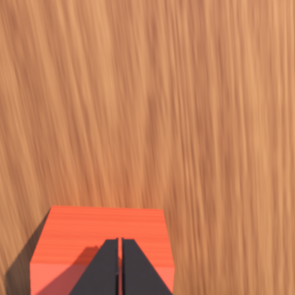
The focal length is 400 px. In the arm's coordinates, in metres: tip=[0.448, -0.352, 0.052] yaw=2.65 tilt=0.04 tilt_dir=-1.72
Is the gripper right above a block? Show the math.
Block: at (85, 237)
Where the gripper would land: (121, 196)
Offset right in the picture ≈ -0.014 m
Offset up in the picture ≈ -0.005 m
Picture right, in the arm's axes = (cos(yaw), sin(yaw)) = (cos(2.65), sin(2.65)) = (-0.882, 0.472)
Picture up, in the arm's axes = (-sin(yaw), cos(yaw)) = (-0.472, -0.882)
Move = offset right × picture right + offset up × picture up = -0.014 × (-0.882, 0.472) + (-0.005) × (-0.472, -0.882) = (0.015, -0.002) m
Goal = tip + move = (0.448, -0.352) + (0.015, -0.002) = (0.463, -0.354) m
Distance to move = √(0.015² + (-0.002)²) = 0.015 m
Lined up (within 0.02 m)? 0.015 < 0.02, so yes
